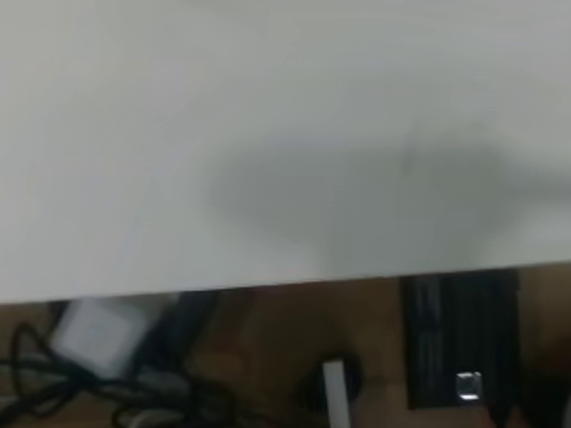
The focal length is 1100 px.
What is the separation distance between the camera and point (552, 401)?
1340mm

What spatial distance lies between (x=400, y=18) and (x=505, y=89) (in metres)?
0.04

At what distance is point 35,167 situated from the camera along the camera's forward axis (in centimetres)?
37.4

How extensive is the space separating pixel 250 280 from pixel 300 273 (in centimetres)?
1.7

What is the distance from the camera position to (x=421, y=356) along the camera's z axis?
1332 millimetres

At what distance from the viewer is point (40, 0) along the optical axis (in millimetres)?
369

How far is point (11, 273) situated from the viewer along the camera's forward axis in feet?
1.24

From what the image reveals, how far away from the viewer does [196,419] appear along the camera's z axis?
1380mm

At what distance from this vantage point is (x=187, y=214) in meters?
0.37

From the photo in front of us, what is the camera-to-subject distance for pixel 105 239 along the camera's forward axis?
1.227 ft

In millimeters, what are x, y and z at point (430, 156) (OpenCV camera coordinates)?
(47, -19, 359)

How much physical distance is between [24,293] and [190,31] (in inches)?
4.08

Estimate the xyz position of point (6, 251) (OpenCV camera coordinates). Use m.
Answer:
(-0.091, 0.013, 0.378)

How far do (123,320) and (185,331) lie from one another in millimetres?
74

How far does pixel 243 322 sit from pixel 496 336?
315mm

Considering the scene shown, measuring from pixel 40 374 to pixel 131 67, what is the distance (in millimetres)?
1113

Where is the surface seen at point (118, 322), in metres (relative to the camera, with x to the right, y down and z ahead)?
(-0.198, 0.130, 1.342)

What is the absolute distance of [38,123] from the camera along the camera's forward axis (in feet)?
1.22
